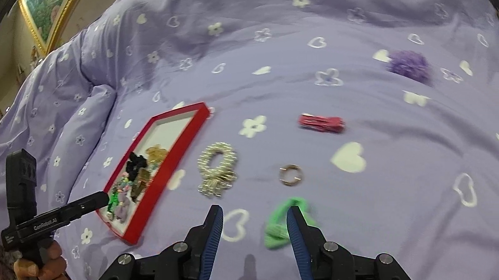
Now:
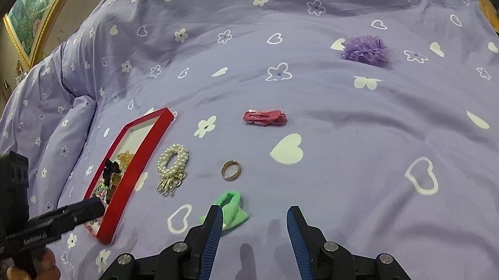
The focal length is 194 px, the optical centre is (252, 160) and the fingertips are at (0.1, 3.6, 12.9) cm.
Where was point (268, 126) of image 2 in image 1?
[326, 132]
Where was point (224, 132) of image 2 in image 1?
[276, 134]
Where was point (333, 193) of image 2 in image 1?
[395, 204]
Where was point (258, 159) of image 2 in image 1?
[320, 166]
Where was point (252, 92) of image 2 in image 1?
[303, 95]
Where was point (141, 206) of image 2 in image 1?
[179, 207]
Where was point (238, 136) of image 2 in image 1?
[293, 139]
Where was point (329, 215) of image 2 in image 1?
[394, 224]
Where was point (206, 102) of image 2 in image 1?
[250, 101]
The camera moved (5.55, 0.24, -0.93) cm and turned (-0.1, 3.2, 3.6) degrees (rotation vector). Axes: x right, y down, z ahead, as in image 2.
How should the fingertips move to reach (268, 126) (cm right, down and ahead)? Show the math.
Same point in image 1: (326, 132)
Lens distortion: too large to triangulate
Depth ~ 23.8 cm
Right of the camera = (x - centre x) * depth / focal length = (268 - 252) * 23.8 / 194 = 2.0 cm
Down from the camera = (y - centre y) * depth / focal length = (126 - 160) * 23.8 / 194 = -4.2 cm
Offset = (right, down, depth) - fingertips = (2.0, -4.2, 23.8) - (0.1, 3.6, 12.9) = (1.9, -7.8, 10.9) cm
If I closed now, would that point be between the fingertips? no
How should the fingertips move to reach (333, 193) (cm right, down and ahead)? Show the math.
Same point in image 1: (395, 204)
Lens distortion: too large to triangulate
Depth ~ 15.1 cm
Right of the camera ~ 6.7 cm
Down from the camera ~ 2.8 cm
Offset = (right, down, depth) - fingertips = (6.7, 2.8, 15.1) - (0.1, 3.6, 12.9) = (6.6, -0.8, 2.2) cm
If I closed now, would that point be between the fingertips? no
